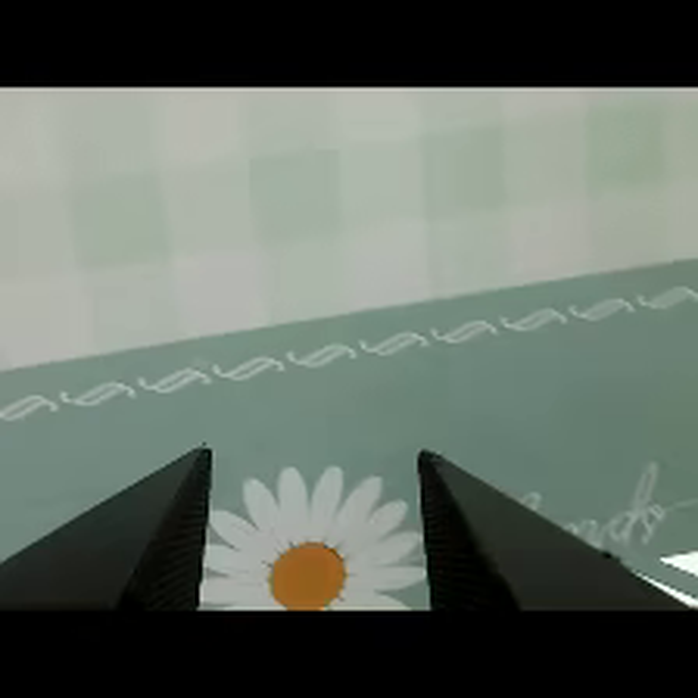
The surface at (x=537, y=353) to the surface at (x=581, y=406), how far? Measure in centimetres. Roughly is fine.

4

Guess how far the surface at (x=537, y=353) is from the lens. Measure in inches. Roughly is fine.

14

